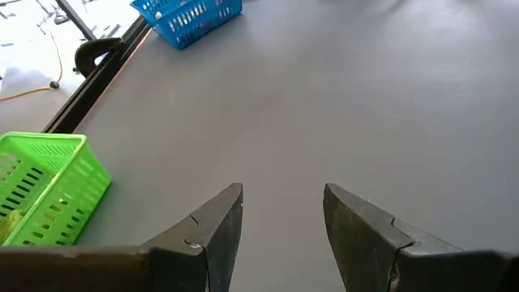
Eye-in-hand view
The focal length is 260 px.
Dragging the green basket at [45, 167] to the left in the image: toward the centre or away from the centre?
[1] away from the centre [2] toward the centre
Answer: [1] away from the centre
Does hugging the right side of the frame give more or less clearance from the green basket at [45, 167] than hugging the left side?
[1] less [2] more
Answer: [2] more
